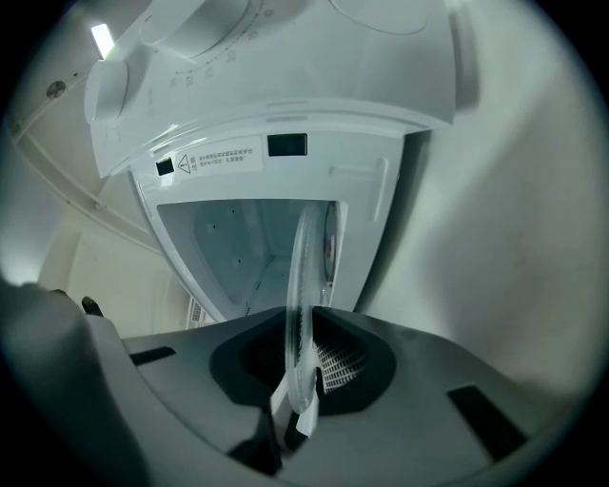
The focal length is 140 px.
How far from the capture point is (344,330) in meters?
0.072

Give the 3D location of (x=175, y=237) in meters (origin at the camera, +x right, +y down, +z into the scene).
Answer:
(-0.146, -0.003, 0.128)

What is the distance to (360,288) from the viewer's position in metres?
0.128

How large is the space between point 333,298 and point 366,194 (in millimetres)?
105

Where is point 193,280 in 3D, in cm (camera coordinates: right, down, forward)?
(-15.0, 5.4, 15.9)

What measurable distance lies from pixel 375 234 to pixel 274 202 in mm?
314

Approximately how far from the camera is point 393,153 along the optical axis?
0.213 feet

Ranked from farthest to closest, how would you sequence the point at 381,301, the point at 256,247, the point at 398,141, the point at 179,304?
the point at 179,304
the point at 256,247
the point at 381,301
the point at 398,141

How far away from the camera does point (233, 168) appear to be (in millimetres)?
79

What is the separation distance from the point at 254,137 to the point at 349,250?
9.7 cm

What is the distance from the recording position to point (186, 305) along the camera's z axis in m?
2.254

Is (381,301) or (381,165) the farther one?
(381,301)

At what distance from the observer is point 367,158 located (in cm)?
6.9

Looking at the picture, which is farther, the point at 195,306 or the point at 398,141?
the point at 195,306

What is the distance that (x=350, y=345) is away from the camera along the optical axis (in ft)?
0.221

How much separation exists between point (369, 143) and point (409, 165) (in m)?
0.045

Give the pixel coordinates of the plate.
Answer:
(304, 295)

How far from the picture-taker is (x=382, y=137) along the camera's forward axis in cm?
6.1
